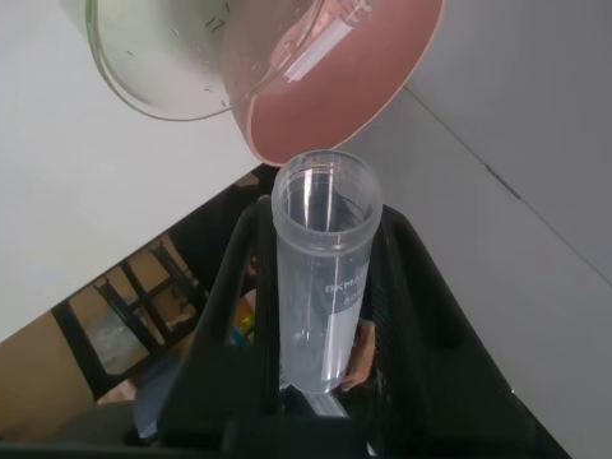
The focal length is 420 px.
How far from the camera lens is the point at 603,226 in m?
0.34

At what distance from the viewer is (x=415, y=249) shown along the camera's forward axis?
10.3cm

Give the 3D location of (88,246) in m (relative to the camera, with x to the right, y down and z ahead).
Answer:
(-0.190, 0.015, 0.352)

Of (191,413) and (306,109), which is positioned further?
(306,109)

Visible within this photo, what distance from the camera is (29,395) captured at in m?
1.56

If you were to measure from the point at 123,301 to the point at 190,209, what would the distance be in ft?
1.99

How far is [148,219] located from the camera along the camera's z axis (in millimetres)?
379

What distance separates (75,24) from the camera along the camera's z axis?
0.20 m

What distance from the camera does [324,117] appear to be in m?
0.32

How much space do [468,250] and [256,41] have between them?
41.5cm

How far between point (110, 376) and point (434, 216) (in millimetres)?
665

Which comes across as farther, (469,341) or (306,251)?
(306,251)

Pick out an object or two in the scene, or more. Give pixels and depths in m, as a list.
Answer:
- tube (321, 293): 0.124 m
- bowl (316, 46): 0.263 m

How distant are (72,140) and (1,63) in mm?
67

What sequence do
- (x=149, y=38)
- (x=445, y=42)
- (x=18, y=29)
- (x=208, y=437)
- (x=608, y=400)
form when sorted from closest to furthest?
(x=208, y=437)
(x=18, y=29)
(x=149, y=38)
(x=445, y=42)
(x=608, y=400)

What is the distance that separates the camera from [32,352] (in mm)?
1454

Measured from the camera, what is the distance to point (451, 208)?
0.52 m

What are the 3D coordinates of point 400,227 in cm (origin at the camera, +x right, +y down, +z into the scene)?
(2.5, 0.0, 11.1)
